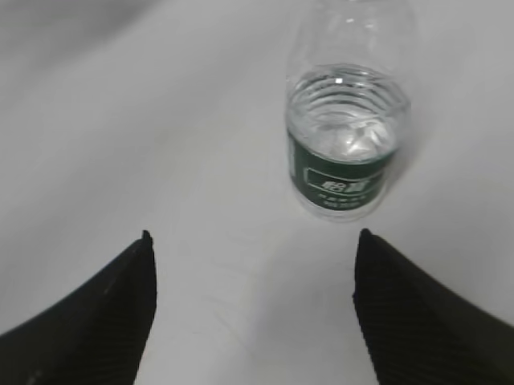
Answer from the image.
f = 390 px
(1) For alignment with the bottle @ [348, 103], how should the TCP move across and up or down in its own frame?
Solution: right by 0.045 metres, up by 0.029 metres
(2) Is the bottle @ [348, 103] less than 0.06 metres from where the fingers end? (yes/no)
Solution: no
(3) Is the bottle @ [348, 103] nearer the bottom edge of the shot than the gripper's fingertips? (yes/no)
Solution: no
